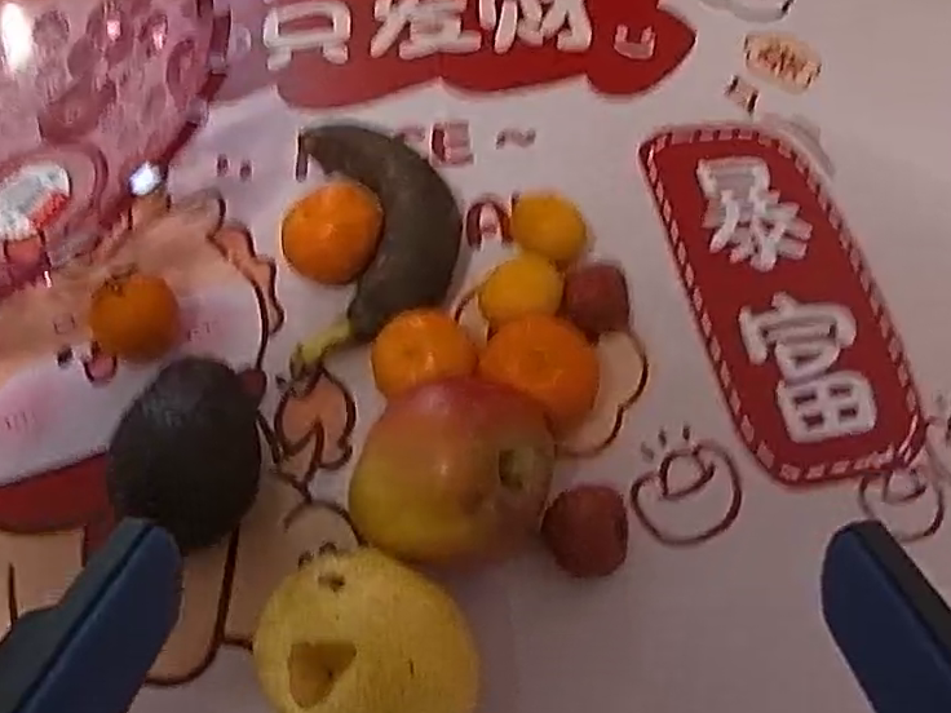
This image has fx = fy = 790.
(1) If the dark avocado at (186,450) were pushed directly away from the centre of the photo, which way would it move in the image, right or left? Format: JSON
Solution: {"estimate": "left"}
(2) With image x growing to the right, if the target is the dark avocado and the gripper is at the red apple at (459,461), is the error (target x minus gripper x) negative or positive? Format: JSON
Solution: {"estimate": "negative"}
